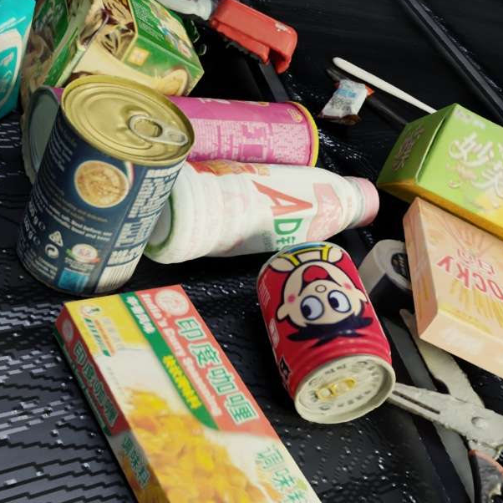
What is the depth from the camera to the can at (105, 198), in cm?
44.6
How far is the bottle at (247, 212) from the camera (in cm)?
54.6
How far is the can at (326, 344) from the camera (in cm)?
46.5
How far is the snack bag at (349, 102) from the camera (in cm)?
79.2
